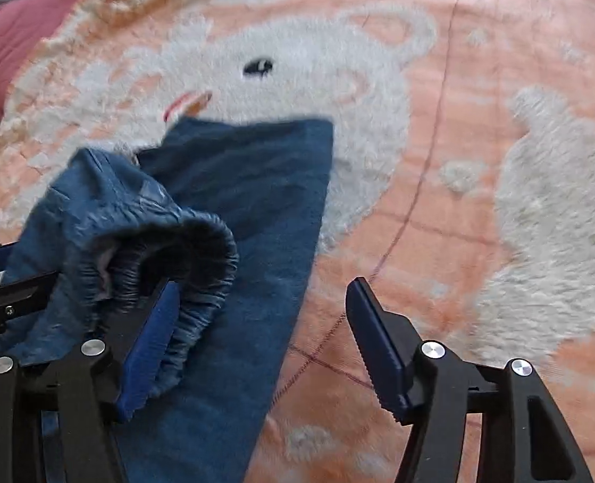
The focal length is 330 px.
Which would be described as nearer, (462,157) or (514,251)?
(514,251)

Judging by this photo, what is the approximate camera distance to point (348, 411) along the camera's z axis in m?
0.12

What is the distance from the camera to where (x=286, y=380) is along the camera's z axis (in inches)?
5.01

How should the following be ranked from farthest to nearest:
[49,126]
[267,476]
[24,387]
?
[49,126] > [267,476] > [24,387]

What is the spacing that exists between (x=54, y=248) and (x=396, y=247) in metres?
0.17

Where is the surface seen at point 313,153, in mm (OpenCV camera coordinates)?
(8, -41, 149)

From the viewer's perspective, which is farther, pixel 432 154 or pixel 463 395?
pixel 432 154

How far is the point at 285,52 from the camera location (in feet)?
0.81

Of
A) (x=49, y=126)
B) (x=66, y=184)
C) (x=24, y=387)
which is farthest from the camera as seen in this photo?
(x=49, y=126)

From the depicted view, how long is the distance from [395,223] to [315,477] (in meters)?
0.12

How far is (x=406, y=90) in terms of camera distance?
0.20m

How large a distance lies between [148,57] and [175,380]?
0.40 meters

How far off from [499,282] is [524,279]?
0.51 inches

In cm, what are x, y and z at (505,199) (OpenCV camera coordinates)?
(10.6, -1.8, 14.1)

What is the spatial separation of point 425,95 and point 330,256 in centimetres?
12.7

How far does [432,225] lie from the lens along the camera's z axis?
0.15 meters

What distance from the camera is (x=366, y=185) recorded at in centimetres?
16.8

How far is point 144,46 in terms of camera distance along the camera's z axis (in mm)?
367

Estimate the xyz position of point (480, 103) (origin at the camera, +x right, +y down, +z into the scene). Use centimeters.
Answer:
(12.0, -8.3, 17.3)

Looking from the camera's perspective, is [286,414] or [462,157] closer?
[286,414]

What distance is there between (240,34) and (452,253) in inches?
11.74

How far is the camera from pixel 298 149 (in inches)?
5.89

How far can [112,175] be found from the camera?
148 millimetres
